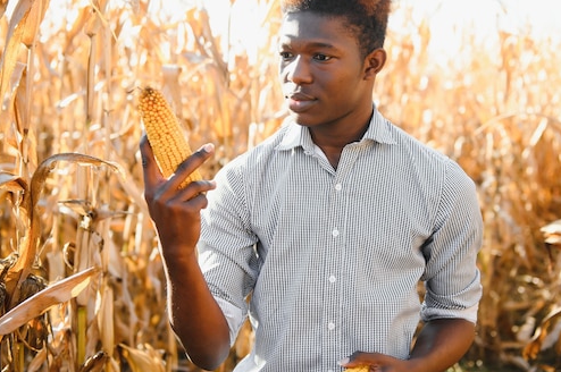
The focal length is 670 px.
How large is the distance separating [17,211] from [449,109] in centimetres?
465

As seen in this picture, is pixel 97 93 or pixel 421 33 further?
pixel 421 33

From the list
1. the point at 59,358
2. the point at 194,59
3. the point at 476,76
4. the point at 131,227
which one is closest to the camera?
the point at 59,358

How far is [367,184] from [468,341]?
49cm

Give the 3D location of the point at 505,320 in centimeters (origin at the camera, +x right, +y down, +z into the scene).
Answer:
(137, 82, 406)

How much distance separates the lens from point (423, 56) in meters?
4.45

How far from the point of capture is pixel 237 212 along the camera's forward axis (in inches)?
65.7

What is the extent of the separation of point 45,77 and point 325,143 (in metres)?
2.41

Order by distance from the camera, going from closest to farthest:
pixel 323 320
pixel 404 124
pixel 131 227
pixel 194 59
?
pixel 323 320, pixel 194 59, pixel 131 227, pixel 404 124

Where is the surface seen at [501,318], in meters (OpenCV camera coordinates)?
(1.35, 0.81, 4.09)

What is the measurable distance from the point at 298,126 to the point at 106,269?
0.82 m

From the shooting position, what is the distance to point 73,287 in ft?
5.54

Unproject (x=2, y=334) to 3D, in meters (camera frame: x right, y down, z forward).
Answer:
(-0.64, 0.34, 1.57)

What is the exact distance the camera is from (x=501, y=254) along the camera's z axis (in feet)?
13.2

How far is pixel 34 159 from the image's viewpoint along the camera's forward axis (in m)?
1.86

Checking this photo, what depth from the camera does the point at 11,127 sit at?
1.88 meters

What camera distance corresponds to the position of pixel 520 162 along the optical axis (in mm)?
4965

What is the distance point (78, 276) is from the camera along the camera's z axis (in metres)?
1.71

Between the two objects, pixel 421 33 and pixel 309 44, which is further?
pixel 421 33

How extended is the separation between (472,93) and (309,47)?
477cm

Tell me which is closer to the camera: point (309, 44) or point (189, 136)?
point (309, 44)

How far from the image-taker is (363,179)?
5.45 ft

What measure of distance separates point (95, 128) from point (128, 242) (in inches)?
38.9
